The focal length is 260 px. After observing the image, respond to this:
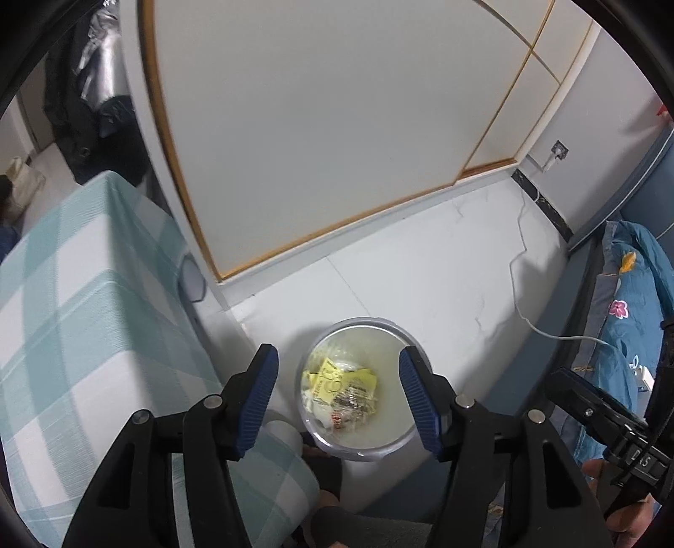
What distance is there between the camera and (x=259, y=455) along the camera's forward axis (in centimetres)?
22.4

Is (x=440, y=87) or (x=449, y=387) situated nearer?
(x=449, y=387)

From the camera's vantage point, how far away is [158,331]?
195mm

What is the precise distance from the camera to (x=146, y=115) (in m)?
0.152

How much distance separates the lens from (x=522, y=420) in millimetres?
61

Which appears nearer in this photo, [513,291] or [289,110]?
[289,110]

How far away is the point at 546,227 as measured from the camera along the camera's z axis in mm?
1001

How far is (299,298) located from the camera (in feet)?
2.012

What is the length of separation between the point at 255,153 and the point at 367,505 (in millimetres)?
669

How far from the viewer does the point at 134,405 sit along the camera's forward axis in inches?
4.33

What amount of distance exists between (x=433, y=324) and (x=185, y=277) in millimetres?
592

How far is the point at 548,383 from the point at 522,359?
0.219 meters

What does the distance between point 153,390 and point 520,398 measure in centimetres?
58.3

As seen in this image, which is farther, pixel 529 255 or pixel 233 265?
pixel 529 255

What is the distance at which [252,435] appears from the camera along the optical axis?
0.244 feet

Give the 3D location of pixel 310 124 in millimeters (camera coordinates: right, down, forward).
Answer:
(-33, -214, 294)

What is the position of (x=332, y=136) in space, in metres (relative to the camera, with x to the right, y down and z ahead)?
(-0.005, -0.220, 0.335)
